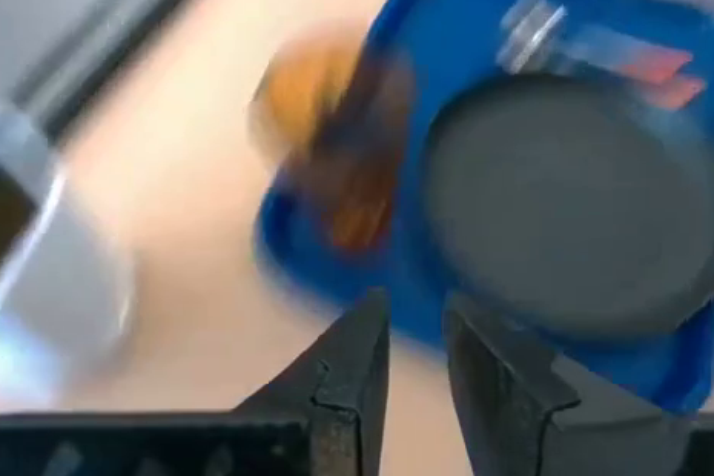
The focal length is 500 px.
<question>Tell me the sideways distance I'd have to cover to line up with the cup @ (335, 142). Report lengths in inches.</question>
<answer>Something like 1.4 in to the left.</answer>
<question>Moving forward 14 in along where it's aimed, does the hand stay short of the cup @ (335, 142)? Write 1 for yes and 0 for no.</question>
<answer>0</answer>
